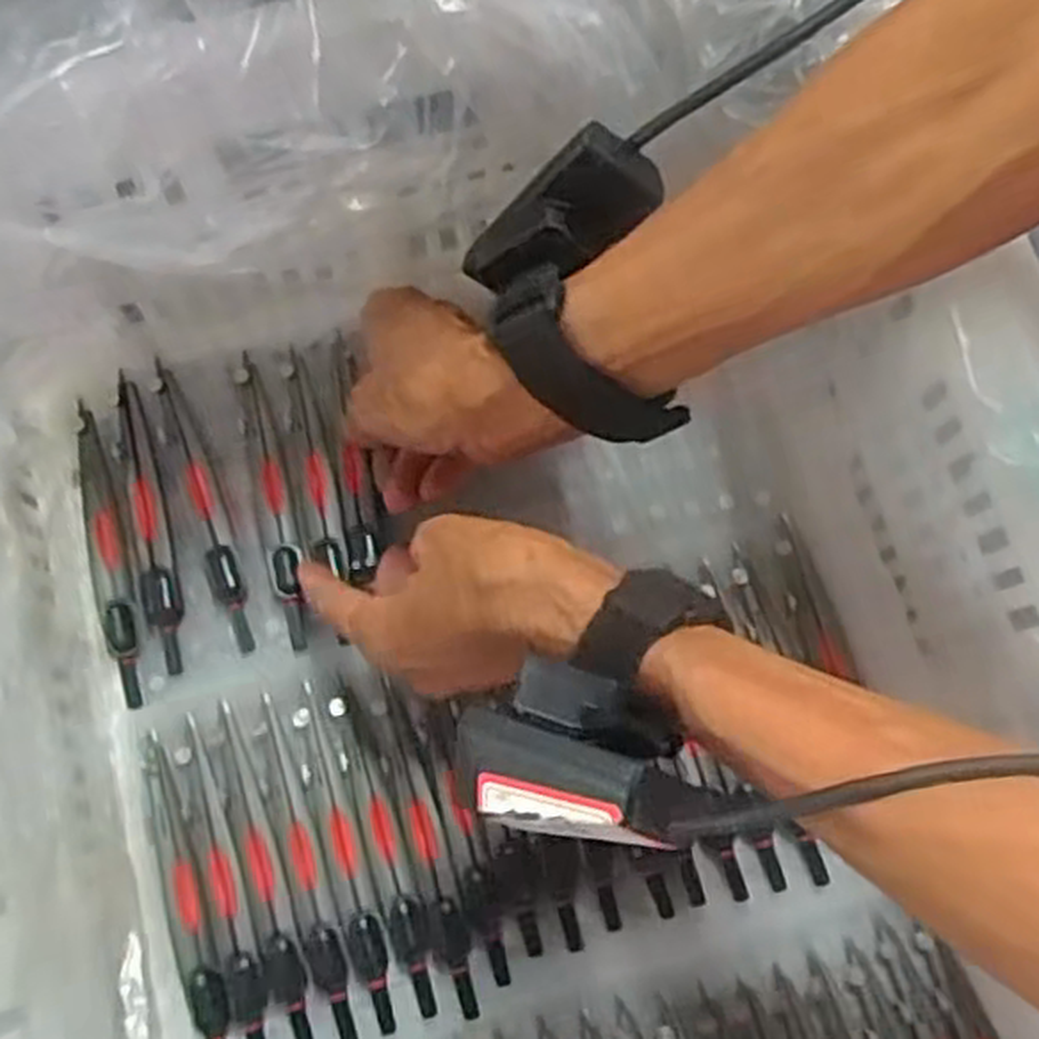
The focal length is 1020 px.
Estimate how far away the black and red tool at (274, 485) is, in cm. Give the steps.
Opposite edges: (242, 355), (302, 648)
True span across the line of sight ≈ 12.5 cm
Apparent span = √((302 − 242)² + (648 − 355)²) = 299 px
Distance from the camera = focal length × true span ÷ apparent span = 1020 × 12.5 ÷ 299 = 42.6 cm
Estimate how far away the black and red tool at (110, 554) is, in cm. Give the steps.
Opposite edges: (88, 409), (129, 709)
True span across the line of sight ≈ 12.5 cm
Apparent span = √((129 − 88)² + (709 − 409)²) = 303 px
Distance from the camera = focal length × true span ÷ apparent span = 1020 × 12.5 ÷ 303 = 42.1 cm
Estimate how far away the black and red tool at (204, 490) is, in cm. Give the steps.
Opposite edges: (160, 359), (243, 654)
True span across the line of sight ≈ 12.8 cm
Apparent span = √((243 − 160)² + (654 − 359)²) = 306 px
Distance from the camera = focal length × true span ÷ apparent span = 1020 × 12.8 ÷ 306 = 42.7 cm
